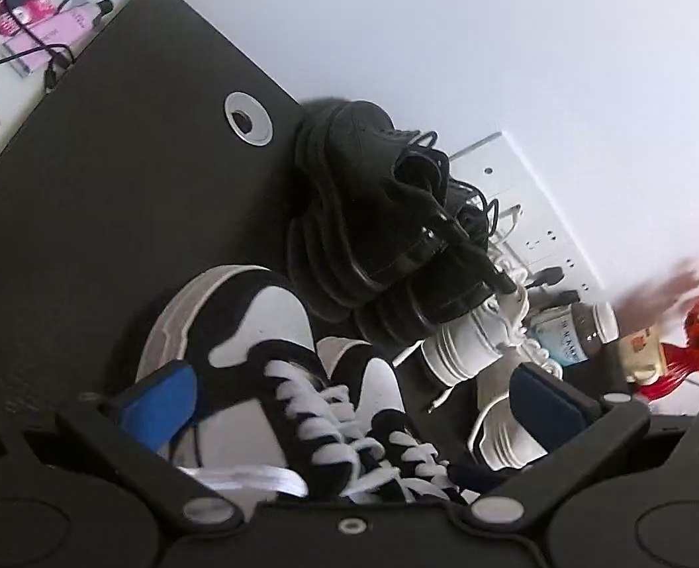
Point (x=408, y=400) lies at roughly 51cm from the camera.
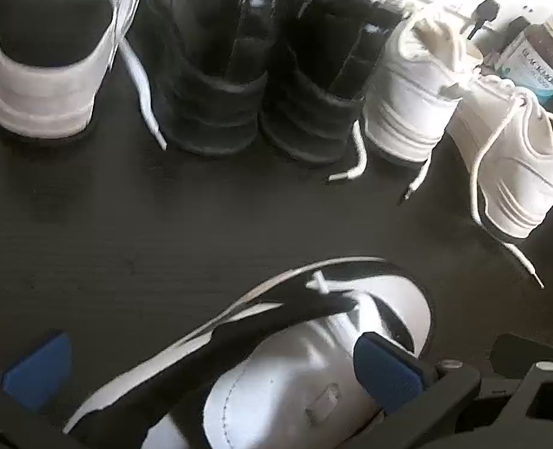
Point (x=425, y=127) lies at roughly 39cm from the camera.
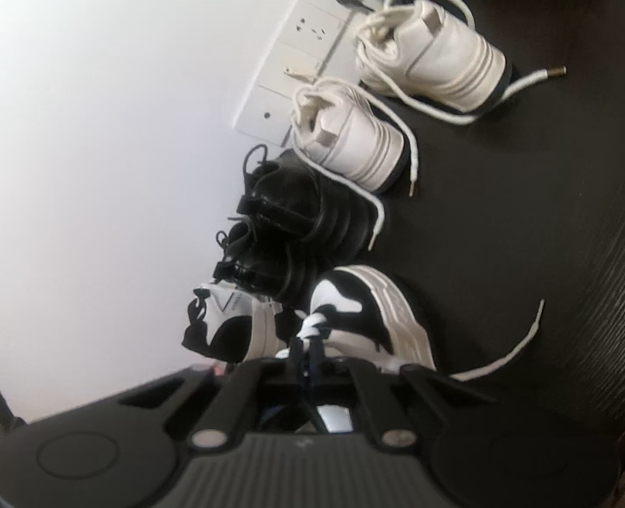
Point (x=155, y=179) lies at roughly 51cm from the camera.
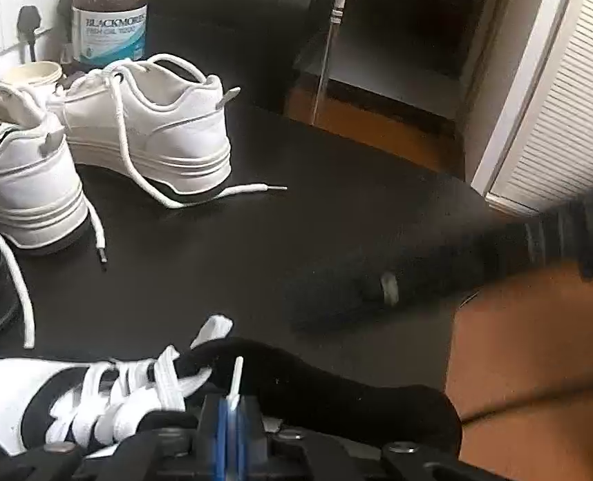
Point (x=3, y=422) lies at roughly 21cm from the camera.
